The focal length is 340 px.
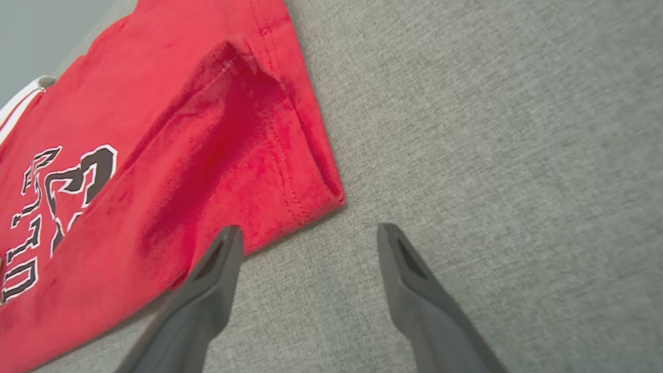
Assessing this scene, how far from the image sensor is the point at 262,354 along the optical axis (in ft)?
0.445

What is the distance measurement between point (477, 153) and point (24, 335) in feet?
0.946

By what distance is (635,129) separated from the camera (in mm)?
106

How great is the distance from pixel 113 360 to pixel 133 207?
0.089 m

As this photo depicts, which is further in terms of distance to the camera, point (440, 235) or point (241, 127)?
point (241, 127)

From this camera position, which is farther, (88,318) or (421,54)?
(88,318)

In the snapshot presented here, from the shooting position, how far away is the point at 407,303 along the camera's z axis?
0.080m

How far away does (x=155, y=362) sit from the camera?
5.9cm

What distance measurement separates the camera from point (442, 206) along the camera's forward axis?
122 millimetres

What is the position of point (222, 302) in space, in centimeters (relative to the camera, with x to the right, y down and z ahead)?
(-2.7, 2.9, 8.1)

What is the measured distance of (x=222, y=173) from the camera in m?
0.151

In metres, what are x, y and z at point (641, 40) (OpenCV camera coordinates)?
(0.095, -0.045, 0.111)

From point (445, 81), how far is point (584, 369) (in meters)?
0.103

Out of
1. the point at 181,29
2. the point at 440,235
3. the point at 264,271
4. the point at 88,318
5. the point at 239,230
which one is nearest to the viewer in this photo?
the point at 239,230

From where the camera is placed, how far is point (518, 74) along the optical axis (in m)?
0.123

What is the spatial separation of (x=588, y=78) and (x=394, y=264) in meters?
0.088

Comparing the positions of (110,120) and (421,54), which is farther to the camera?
(110,120)

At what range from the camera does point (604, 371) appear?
0.099 meters

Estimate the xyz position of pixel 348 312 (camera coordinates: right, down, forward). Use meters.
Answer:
(0.006, 0.047, 0.126)

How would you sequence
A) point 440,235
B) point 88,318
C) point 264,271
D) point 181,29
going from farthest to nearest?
point 181,29 → point 88,318 → point 264,271 → point 440,235

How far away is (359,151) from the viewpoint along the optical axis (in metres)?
0.139

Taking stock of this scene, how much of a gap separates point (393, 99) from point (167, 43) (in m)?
0.168

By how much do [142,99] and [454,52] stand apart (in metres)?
0.188
